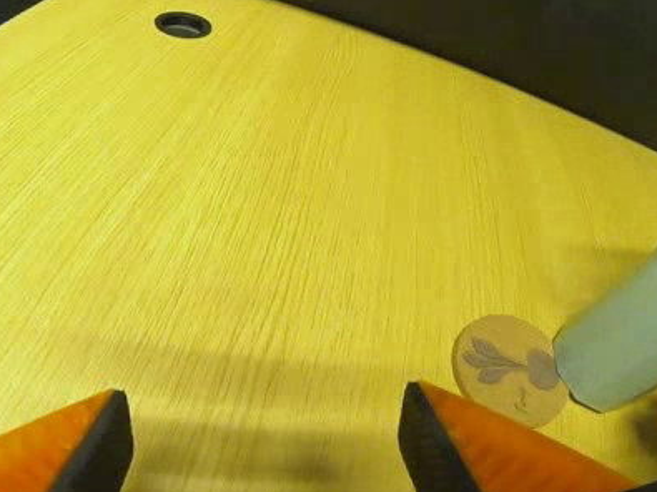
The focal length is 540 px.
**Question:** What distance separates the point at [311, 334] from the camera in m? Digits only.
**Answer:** 0.266

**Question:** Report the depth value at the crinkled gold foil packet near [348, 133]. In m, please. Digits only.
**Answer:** Crinkled gold foil packet not visible.

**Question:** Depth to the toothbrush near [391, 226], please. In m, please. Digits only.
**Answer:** Toothbrush not visible.

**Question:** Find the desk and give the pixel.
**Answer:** [142, 236]

